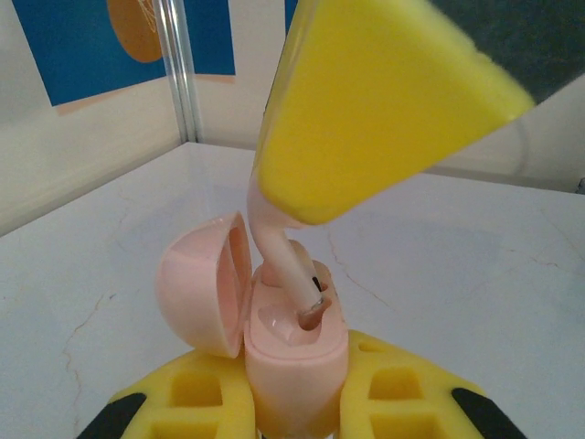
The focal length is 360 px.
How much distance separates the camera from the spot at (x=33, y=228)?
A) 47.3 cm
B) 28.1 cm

A) 47.3 cm

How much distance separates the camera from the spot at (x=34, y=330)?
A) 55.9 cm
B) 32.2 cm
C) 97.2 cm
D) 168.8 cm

B) 32.2 cm

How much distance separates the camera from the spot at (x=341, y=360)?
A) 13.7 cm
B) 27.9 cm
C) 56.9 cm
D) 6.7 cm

D) 6.7 cm

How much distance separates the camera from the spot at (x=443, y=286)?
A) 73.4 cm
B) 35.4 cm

B) 35.4 cm

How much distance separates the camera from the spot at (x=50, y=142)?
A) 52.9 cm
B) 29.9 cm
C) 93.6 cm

A) 52.9 cm

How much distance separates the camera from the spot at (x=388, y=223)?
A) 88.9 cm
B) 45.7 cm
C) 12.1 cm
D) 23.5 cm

B) 45.7 cm

